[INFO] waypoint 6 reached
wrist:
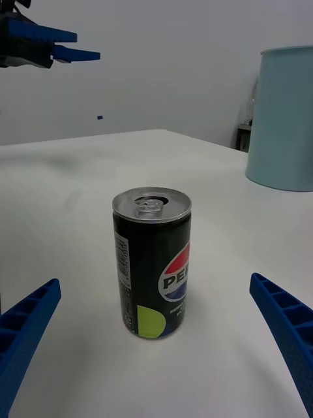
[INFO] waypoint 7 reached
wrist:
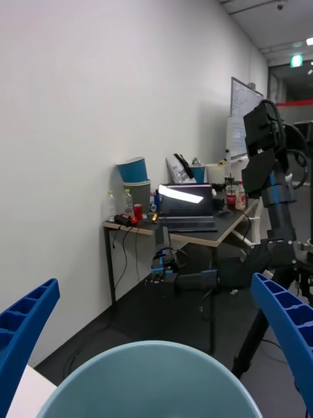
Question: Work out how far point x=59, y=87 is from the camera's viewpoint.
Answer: 134.9 cm

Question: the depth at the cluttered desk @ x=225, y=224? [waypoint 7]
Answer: 156.5 cm

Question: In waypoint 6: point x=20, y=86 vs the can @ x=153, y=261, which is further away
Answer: point x=20, y=86

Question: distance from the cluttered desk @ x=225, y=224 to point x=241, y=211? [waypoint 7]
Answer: 30.8 cm

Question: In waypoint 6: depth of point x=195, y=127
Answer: 173.3 cm

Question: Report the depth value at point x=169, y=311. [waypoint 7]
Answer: 184.0 cm

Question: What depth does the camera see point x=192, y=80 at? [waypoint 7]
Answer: 261.4 cm

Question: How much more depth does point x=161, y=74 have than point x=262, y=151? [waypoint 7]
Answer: 173.9 cm

